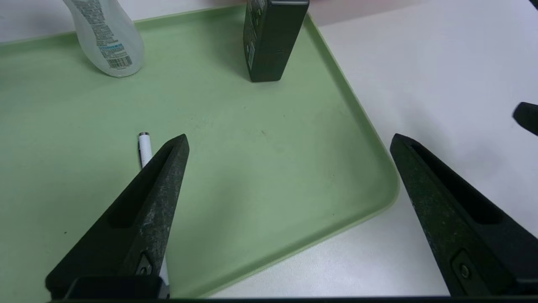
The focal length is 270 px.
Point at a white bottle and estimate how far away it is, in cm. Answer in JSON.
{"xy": [111, 42], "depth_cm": 21.9}
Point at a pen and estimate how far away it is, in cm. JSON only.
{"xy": [144, 143], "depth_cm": 23.9}
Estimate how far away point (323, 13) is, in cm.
34.7
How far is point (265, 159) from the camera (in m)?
0.261
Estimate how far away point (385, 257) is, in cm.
24.8
